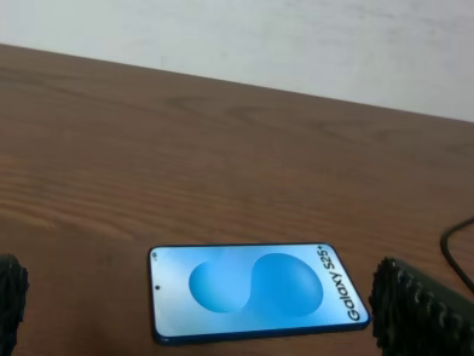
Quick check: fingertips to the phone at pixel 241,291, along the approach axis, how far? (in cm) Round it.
Something like 14 cm.
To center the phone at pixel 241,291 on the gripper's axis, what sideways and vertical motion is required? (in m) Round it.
Shift 0.03 m right and 0.15 m down.
